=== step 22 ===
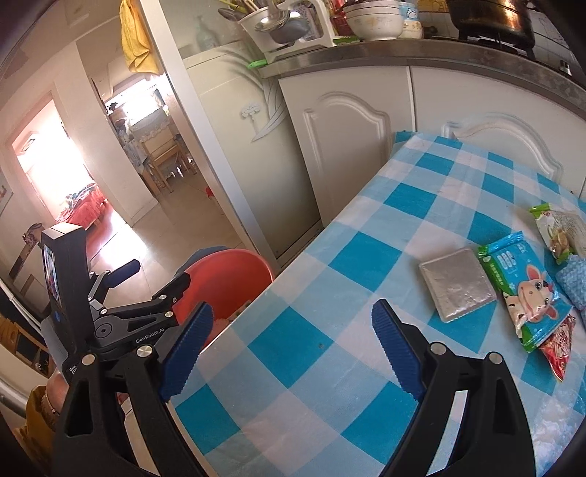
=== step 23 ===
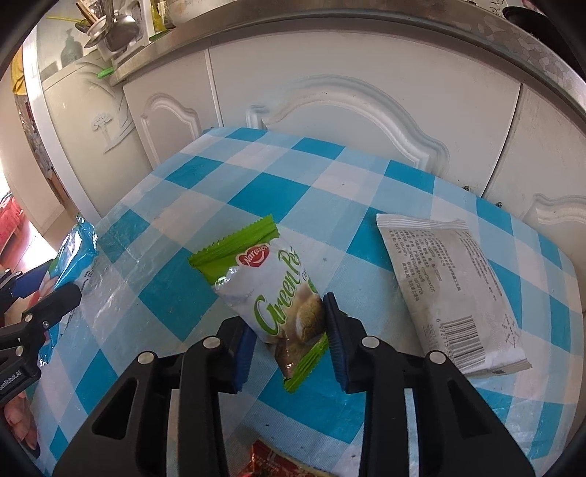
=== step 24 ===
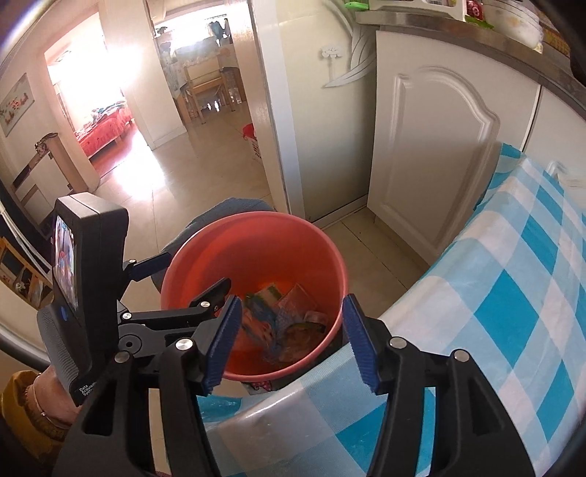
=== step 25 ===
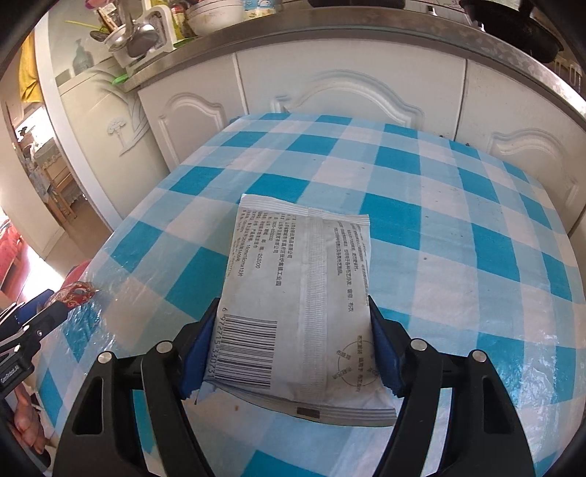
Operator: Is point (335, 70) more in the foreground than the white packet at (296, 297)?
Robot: No.
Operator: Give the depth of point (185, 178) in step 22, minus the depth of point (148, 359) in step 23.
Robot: 234.3cm.
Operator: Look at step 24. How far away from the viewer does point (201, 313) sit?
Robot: 14.0cm.
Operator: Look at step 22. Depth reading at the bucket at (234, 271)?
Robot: 43.7cm.
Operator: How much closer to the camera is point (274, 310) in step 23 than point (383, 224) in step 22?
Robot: 15.0cm.
